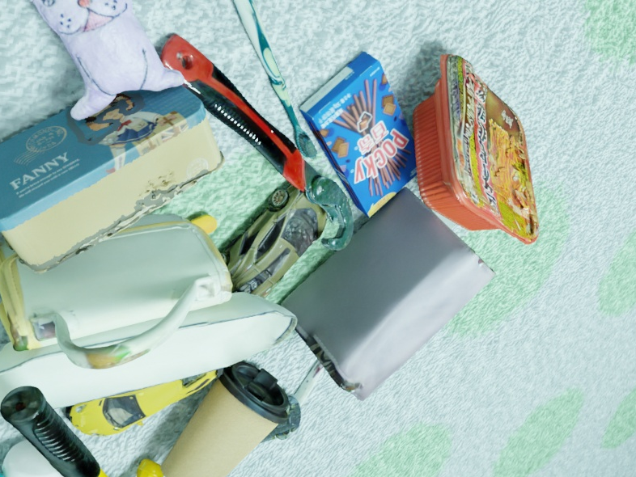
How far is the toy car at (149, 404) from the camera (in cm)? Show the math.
Edges: (65, 414), (217, 377)
True span ~ 15.5 cm
Apparent span = sqrt((217 - 65)**2 + (414 - 377)**2) = 156 px
Focal length ~ 740 px
Depth = focal length * true span / apparent span = 740 * 15.5 / 156 = 73.5 cm
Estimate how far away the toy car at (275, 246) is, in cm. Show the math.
Edges: (306, 199), (233, 290)
True span ~ 11.6 cm
Apparent span = sqrt((306 - 233)**2 + (290 - 199)**2) = 117 px
Depth = focal length * true span / apparent span = 740 * 11.6 / 117 = 73.4 cm
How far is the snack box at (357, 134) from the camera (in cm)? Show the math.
Edges: (333, 75), (399, 191)
True span ~ 13.3 cm
Apparent span = sqrt((399 - 333)**2 + (191 - 75)**2) = 133 px
Depth = focal length * true span / apparent span = 740 * 13.3 / 133 = 74.0 cm
